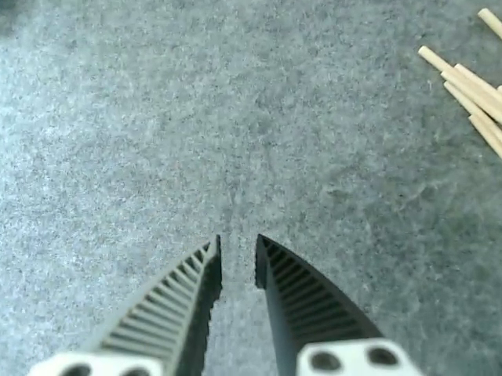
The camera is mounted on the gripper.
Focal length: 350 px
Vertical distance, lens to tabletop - 21.7 cm.
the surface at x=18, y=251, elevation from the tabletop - 0.0 cm.
